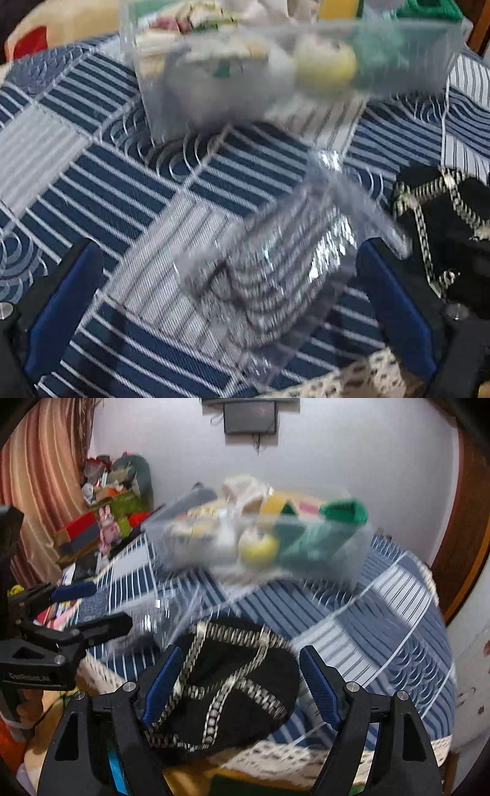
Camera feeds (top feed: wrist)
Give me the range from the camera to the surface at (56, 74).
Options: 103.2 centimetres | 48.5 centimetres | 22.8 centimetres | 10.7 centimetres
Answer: 22.8 centimetres
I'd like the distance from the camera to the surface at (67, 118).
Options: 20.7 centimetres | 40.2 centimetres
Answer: 20.7 centimetres
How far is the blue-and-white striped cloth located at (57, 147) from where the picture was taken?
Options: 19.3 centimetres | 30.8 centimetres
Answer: 19.3 centimetres
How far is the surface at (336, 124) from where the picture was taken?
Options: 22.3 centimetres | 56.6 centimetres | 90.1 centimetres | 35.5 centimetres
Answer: 22.3 centimetres
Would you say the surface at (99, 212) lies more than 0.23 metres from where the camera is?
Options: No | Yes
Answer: No
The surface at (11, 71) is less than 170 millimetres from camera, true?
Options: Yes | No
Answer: No
